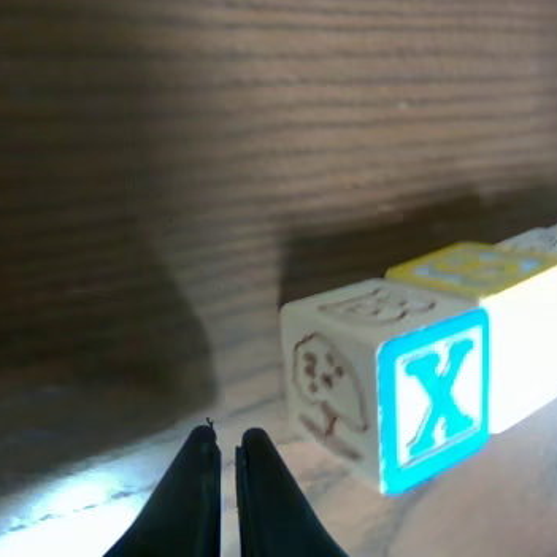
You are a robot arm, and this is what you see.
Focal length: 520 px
Does the extended centerline of the gripper come within 2 centimeters of the bright blue block?
nope
